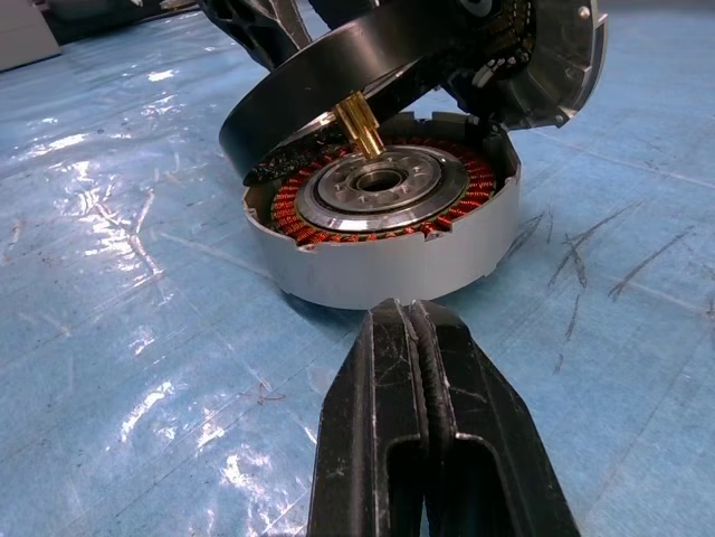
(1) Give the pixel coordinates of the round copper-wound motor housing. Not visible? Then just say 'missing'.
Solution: (387,239)
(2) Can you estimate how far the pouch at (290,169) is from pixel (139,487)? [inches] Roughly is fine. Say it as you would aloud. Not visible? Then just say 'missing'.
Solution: missing
